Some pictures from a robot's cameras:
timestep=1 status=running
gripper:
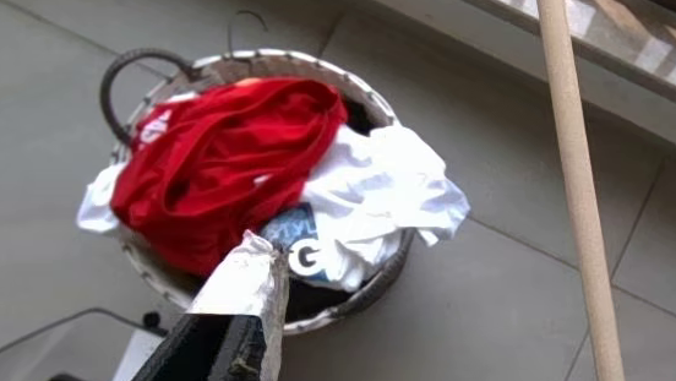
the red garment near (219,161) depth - 95.4 centimeters
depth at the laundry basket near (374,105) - 103.8 centimeters
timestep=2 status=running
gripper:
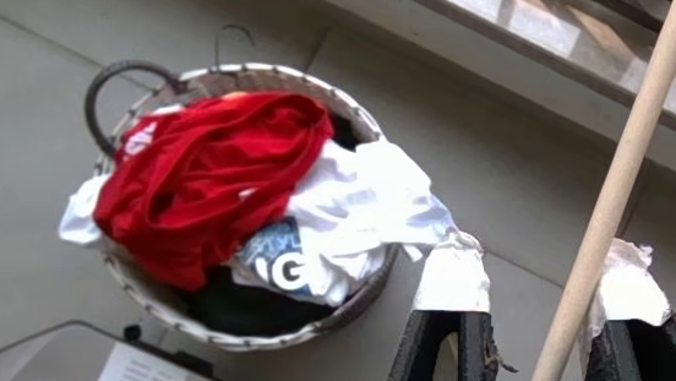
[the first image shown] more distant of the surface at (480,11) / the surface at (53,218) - The surface at (53,218)
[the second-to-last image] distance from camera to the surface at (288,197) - 98.2 centimeters
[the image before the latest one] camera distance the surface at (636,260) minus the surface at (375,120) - 19.9 centimeters
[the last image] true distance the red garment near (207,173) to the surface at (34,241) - 56.7 centimeters
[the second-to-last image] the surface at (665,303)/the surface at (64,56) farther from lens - The surface at (64,56)
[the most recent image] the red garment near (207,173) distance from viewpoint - 95.4 centimeters
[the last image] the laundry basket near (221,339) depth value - 97.9 centimeters
